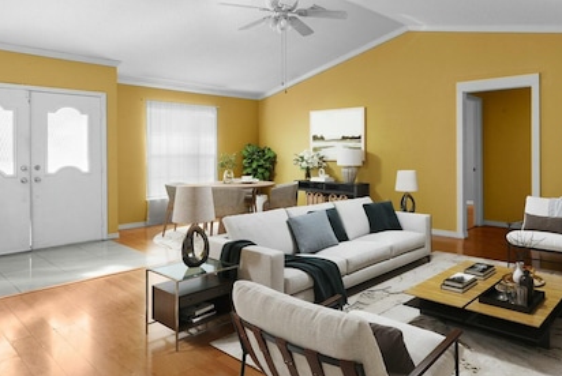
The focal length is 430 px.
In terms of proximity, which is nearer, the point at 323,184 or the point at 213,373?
the point at 213,373

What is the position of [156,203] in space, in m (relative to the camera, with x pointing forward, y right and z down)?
(8.31, -2.25, 0.26)

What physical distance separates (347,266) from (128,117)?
5488 mm

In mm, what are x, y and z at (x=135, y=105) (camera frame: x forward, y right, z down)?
(7970, -2559, -1504)

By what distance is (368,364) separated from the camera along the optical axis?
160 centimetres

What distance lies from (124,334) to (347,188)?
465 cm

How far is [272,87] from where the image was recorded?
30.4ft

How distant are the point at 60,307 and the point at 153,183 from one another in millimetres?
4292

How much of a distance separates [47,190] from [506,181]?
7.27 metres

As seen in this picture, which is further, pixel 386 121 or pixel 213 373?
pixel 386 121

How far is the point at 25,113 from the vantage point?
20.4 ft

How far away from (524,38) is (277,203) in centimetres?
444

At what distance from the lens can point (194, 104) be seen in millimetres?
8786

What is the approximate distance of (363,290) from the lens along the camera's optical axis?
4.19m

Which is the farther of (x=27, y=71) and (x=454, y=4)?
(x=27, y=71)

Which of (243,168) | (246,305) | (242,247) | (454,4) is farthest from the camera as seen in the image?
(243,168)

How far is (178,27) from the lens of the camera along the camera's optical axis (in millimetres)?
5962

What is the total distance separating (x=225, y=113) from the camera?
928 cm

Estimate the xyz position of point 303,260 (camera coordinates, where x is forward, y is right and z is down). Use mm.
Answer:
(3796, 212, 624)

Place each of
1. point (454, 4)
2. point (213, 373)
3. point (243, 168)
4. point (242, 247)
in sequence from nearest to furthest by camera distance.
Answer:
point (213, 373)
point (242, 247)
point (454, 4)
point (243, 168)

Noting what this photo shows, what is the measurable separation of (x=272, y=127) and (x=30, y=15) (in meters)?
5.13

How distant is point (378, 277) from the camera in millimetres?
4589

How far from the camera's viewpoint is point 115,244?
6.77m
